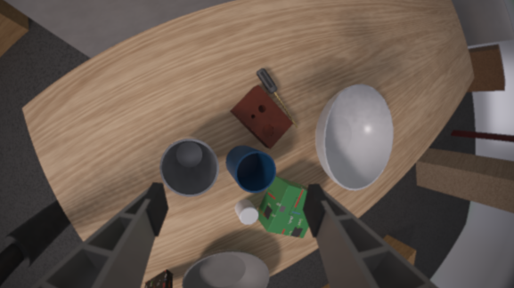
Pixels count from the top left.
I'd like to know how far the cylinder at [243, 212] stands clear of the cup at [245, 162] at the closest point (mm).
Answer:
39
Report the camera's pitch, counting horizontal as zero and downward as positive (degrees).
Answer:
70
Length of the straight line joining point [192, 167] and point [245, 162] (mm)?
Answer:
87
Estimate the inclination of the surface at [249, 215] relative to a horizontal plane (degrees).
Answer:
0
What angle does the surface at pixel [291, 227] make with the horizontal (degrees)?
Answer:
0
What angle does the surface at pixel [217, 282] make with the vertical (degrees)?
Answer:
89
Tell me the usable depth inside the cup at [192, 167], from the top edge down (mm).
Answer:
97
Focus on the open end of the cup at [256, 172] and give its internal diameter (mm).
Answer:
53
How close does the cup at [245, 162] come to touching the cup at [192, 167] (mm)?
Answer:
26
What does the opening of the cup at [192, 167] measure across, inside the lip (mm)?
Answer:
63
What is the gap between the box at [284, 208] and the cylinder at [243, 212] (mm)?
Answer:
12
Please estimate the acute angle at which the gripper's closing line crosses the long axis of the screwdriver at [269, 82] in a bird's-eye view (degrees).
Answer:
53
